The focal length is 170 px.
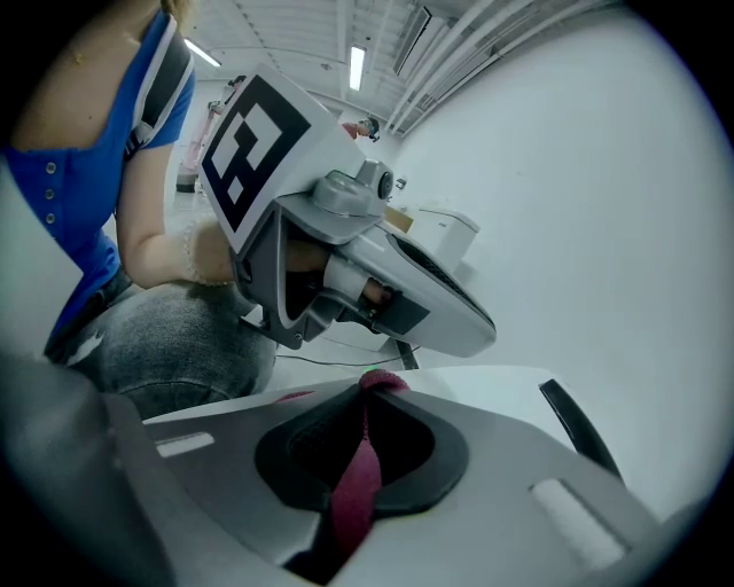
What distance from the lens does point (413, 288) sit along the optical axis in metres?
0.097

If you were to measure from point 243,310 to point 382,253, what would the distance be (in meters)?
0.134

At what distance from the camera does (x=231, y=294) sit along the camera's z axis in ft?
0.424

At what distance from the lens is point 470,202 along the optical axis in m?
0.770

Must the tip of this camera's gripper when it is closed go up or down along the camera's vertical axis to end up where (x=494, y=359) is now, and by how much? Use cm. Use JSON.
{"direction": "down", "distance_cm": 13.9}

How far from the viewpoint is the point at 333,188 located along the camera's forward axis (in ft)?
0.277

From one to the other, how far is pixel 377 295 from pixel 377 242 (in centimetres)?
3.1

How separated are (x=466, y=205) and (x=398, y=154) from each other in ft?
10.710

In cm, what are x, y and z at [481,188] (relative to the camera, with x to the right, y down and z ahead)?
(59.0, -57.4, 71.4)

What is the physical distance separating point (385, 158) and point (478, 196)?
12.105ft

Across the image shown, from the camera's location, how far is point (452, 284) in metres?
0.121

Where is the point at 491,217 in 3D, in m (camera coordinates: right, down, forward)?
(0.545, -0.359, 0.624)

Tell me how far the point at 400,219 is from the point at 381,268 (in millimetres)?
913

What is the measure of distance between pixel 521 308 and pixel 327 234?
0.609m

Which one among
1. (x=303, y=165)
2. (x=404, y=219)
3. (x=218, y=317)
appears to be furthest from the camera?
(x=404, y=219)

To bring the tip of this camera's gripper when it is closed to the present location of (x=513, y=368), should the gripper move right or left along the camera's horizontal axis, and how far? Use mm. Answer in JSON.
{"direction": "right", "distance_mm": 217}

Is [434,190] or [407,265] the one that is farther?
[434,190]

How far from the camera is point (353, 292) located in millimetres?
105

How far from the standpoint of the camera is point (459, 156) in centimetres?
96.5

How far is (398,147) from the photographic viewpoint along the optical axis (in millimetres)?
3150

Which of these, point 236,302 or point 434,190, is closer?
point 236,302

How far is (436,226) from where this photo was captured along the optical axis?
2.029 feet

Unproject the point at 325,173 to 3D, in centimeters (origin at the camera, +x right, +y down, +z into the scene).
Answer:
(-2.4, -7.1, 8.4)

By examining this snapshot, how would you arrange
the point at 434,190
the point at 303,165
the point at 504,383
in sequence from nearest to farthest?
1. the point at 303,165
2. the point at 504,383
3. the point at 434,190

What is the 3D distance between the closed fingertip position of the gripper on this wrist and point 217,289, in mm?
134

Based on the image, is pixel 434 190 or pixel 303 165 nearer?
pixel 303 165

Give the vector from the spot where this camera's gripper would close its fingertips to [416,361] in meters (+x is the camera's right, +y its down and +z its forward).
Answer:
(0.242, 0.246, 0.673)
